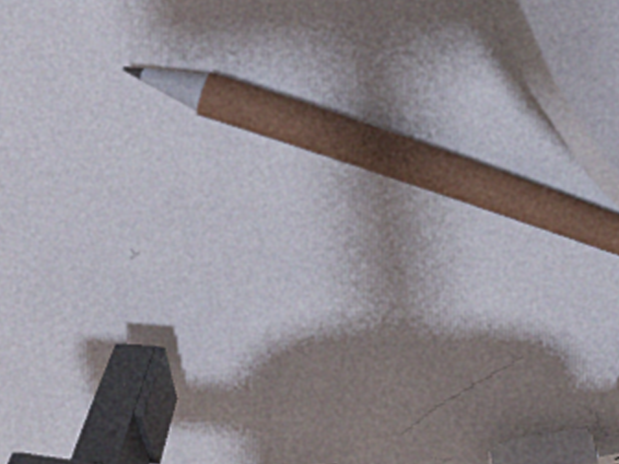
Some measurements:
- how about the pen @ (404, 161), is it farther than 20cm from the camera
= no
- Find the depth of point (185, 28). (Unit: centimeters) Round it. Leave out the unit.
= 11
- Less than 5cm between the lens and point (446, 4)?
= no
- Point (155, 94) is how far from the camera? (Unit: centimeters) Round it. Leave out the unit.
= 11
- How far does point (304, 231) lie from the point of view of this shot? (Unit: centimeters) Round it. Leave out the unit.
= 13
